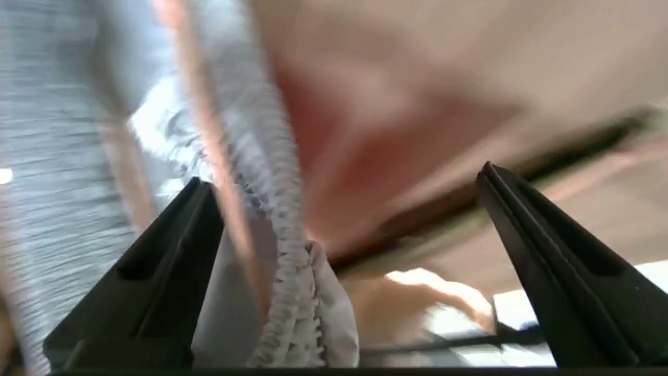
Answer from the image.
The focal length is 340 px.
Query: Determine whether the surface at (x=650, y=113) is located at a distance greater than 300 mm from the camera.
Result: yep
